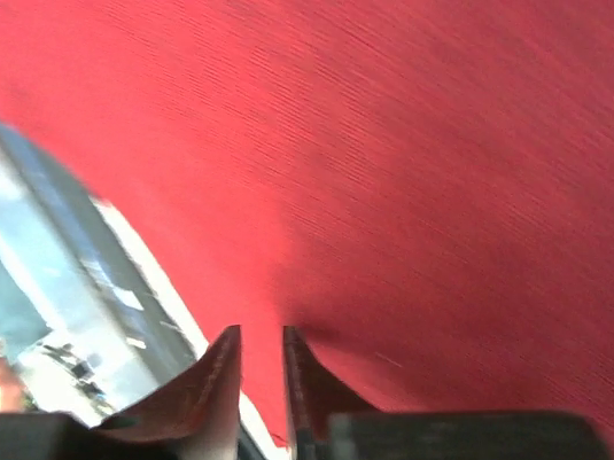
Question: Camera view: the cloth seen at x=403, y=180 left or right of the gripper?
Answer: Compared with the jaws, the cloth seen at x=403, y=180 is off to the right.

